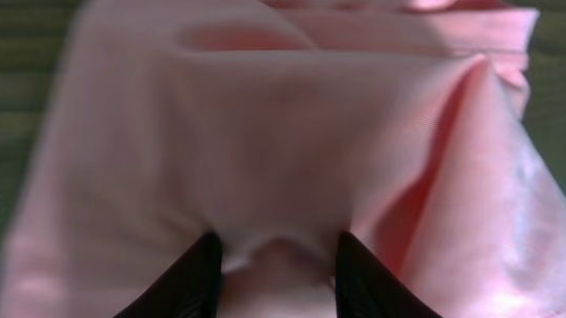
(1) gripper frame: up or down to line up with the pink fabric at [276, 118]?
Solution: up
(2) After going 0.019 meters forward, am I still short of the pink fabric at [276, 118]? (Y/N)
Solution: Y
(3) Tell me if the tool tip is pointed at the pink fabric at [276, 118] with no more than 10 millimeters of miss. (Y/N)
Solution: N
